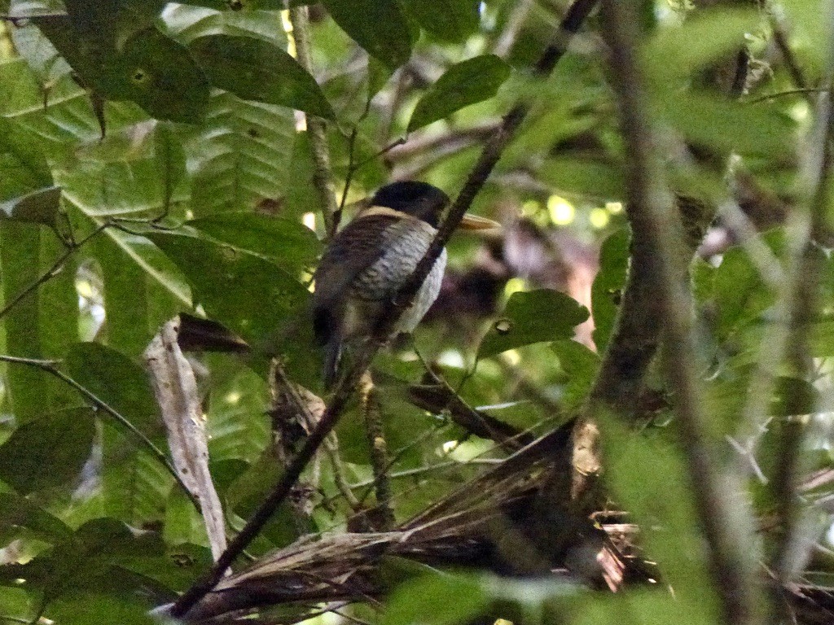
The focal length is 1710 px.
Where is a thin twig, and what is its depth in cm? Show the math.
Pixel: (316, 128)
Edges: (296, 6), (331, 237)
Size in the image = √((331 − 296)² + (237 − 6)²) = 234 px
True size ≈ 15.8 cm
Depth = focal length × true size / size in the image = 1710 × 15.8 / 234 = 115.5 cm
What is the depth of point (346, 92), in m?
1.255
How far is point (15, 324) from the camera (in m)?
1.086
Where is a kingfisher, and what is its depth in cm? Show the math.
Pixel: (379, 267)
Edges: (322, 377), (435, 186)
Size in the image = √((435 − 322)² + (377 − 186)²) = 222 px
True size ≈ 17.1 cm
Depth = focal length × true size / size in the image = 1710 × 17.1 / 222 = 131.7 cm
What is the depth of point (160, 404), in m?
0.991
